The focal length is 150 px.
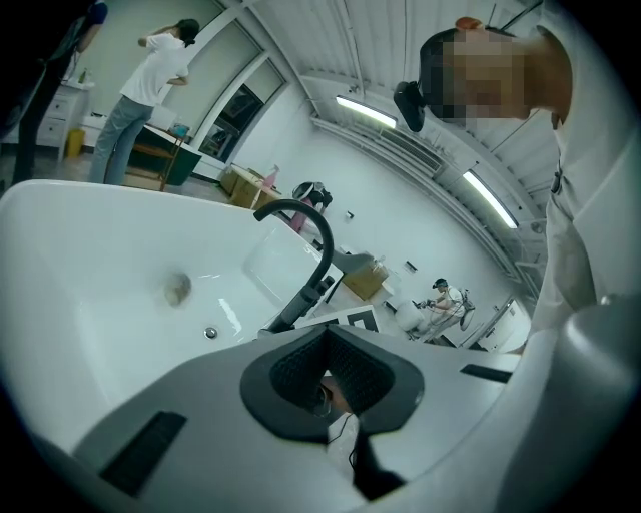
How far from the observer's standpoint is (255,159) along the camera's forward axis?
2.639 m

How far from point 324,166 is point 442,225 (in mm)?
2987

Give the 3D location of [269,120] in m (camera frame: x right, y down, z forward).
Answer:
(-1.002, -2.576, 2.250)

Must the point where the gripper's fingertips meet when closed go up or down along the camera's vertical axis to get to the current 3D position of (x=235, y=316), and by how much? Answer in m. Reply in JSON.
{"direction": "down", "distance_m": 0.308}

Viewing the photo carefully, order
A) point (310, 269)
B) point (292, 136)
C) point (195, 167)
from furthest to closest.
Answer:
1. point (292, 136)
2. point (195, 167)
3. point (310, 269)

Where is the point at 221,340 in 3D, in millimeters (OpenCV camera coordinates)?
(-500, 430, 612)

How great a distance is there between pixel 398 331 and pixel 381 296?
0.770 meters

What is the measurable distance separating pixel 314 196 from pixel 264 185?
5.204 ft

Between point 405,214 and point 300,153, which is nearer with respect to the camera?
point 405,214

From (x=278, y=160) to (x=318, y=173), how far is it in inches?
39.27

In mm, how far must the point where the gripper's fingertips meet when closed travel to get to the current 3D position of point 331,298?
1897

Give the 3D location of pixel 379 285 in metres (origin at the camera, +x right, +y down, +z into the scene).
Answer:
(0.975, 0.527, 2.456)

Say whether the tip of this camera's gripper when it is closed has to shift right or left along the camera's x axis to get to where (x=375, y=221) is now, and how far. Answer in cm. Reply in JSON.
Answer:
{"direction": "right", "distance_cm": 114.0}

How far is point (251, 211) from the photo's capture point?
913 mm

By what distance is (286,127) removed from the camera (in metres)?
2.635

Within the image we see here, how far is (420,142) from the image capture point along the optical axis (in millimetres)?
1831

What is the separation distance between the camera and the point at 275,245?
1143 mm

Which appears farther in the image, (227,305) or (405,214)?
(405,214)

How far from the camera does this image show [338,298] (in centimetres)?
205.2

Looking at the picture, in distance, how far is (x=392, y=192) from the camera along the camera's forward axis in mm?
2940

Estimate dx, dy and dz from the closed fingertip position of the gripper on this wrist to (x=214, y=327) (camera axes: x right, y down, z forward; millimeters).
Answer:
(-559, 322, 526)

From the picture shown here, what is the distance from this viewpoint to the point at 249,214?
902 millimetres

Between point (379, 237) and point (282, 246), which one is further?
point (379, 237)

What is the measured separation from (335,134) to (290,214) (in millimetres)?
2267

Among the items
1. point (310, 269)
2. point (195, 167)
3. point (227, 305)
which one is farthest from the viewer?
point (195, 167)

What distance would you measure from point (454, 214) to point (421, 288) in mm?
1721

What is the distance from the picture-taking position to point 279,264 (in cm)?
112.2
